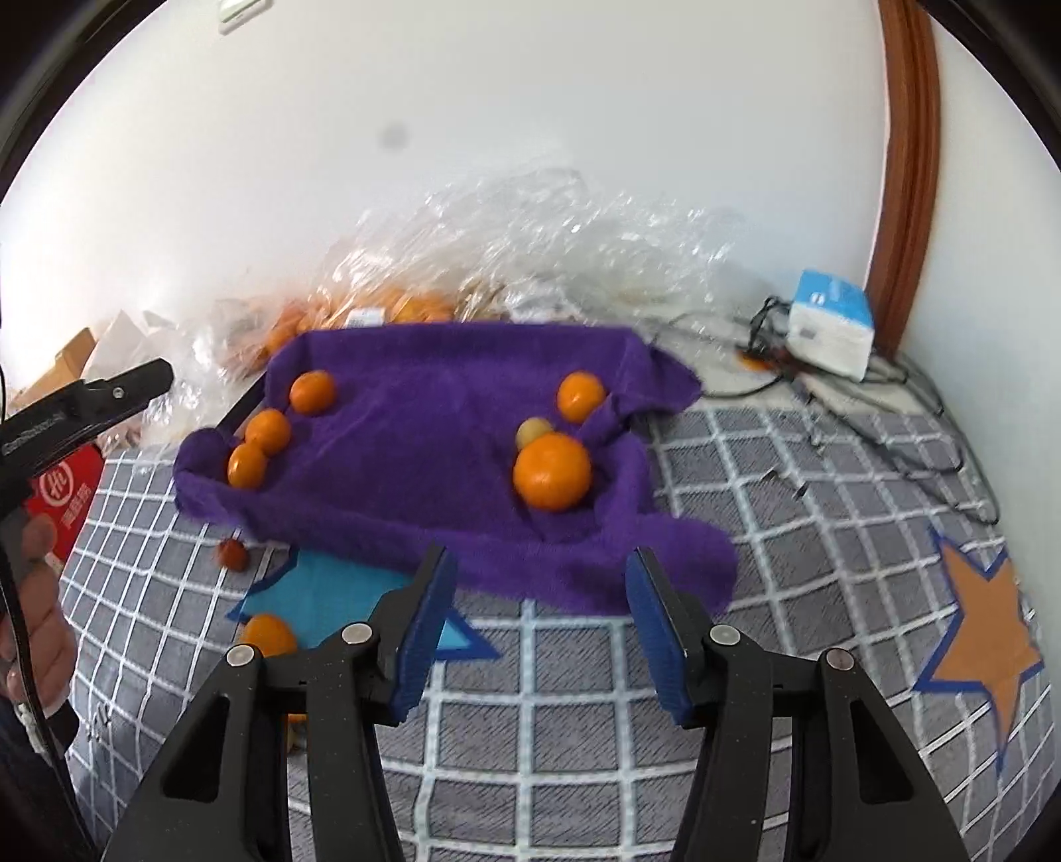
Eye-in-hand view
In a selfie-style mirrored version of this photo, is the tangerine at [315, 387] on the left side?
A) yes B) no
B) no
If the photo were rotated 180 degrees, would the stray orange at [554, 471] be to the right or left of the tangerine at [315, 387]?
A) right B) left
B) left
